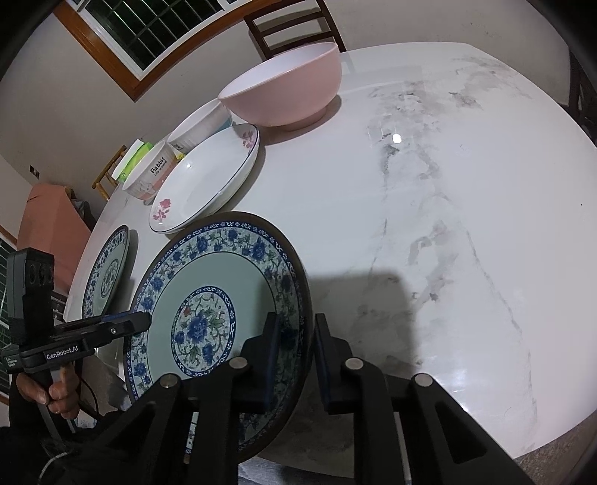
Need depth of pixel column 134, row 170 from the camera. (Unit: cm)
about 33.9 cm
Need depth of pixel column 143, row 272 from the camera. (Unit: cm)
about 24.9 cm
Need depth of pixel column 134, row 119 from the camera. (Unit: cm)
about 101.6 cm
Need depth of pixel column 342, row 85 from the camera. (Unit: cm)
about 27.1 cm
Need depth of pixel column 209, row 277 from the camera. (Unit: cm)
about 17.3 cm
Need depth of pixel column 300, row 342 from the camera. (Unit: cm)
about 11.0 cm
